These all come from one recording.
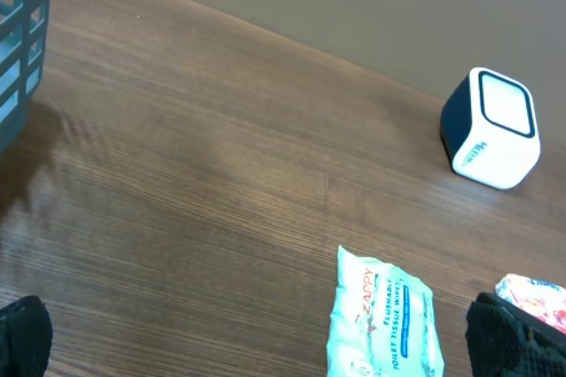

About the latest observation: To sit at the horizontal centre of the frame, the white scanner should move left.
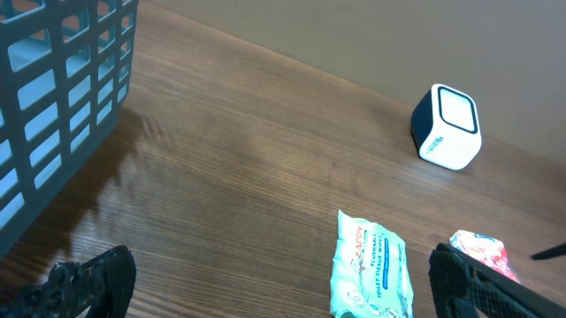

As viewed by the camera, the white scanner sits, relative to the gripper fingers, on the right.
